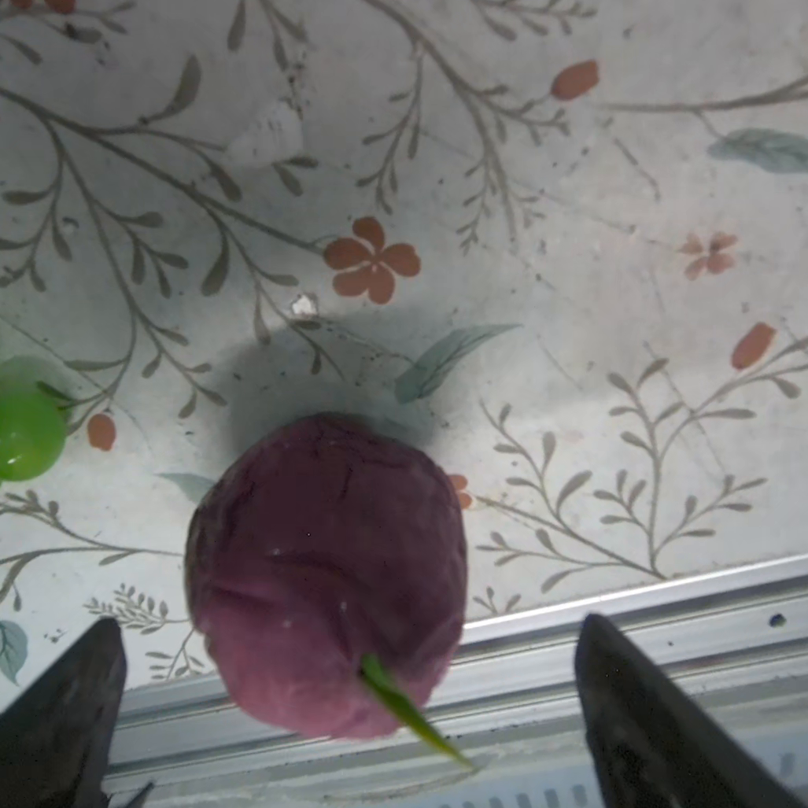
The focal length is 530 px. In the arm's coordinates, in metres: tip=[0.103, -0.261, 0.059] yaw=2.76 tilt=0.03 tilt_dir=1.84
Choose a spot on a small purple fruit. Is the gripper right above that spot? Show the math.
Small purple fruit: pixel (325, 576)
Spot straight below the gripper: (345, 642)
Gap right in the picture: about -0.003 m
Gap up in the picture: about 0.016 m
Picture right, in the arm's axes = (cos(yaw), sin(yaw)) = (cos(2.76), sin(2.76)) = (-0.928, 0.372)
Picture up, in the arm's axes = (-sin(yaw), cos(yaw)) = (-0.372, -0.928)
Move = gap right * picture right + gap up * picture up = -0.003 * (-0.928, 0.372) + 0.016 * (-0.372, -0.928) = (-0.003, -0.016) m
Target = tip + move = (0.103, -0.261) + (-0.003, -0.016) = (0.100, -0.277) m
Length of the move = sqrt((-0.003)^2 + (-0.016)^2) = 0.016 m
Lined up (within 0.02 m)? 0.016 < 0.02, so yes
